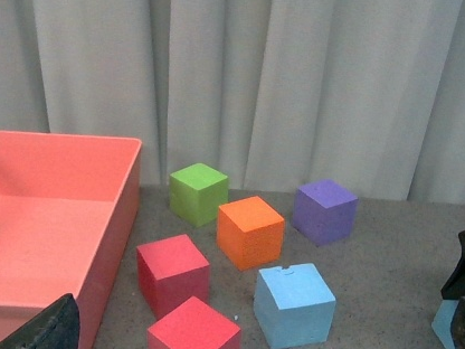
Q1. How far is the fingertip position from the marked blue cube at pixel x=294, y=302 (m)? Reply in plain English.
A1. Distance from the fingertips to the marked blue cube at pixel x=294, y=302: 0.329 m.

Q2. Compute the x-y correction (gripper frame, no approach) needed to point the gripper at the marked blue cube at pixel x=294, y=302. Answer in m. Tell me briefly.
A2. It's 0.060 m to the right and 0.203 m down.

